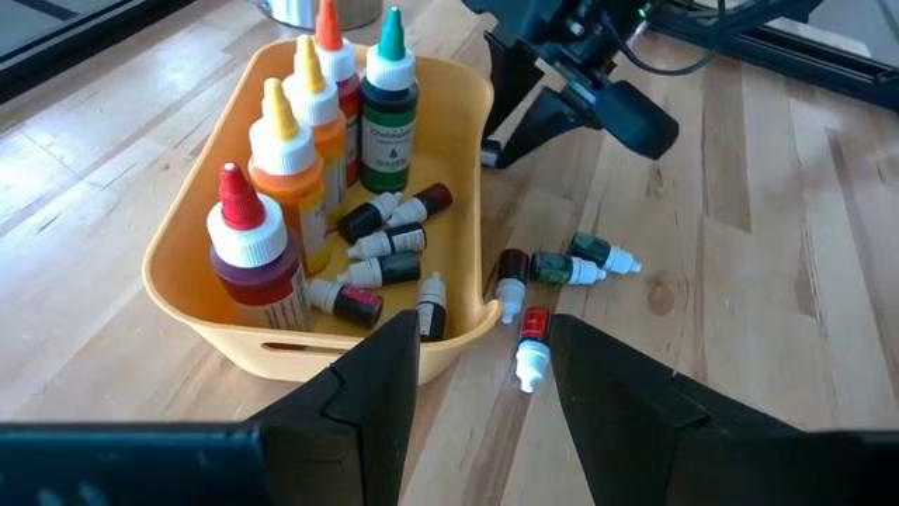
<question>Using a depth slice that isolates whichever of the white cap seen at (247, 248) and the tiny vial seen at (398, 239) is nearer, would the slice exclude the tiny vial seen at (398, 239)?</question>
<answer>yes</answer>
<question>In the camera's view, which direction should the gripper travel to reach the white cap seen at (247, 248), right or left?</question>
<answer>left</answer>
<question>If someone denied that the dark white-capped vial seen at (375, 273) is farther from the camera than the white cap seen at (247, 248), would they be right or wrong?</question>
<answer>wrong</answer>
<question>Counting the white cap seen at (247, 248) and the tiny vial seen at (398, 239), how many lie further left in the image than the tiny vial seen at (398, 239): one or none?</question>
<answer>one</answer>
<question>If the camera rolled a full turn around its lens axis, which side of the image would the orange tray seen at (278, 353) be on, right or left?</question>
<answer>left</answer>
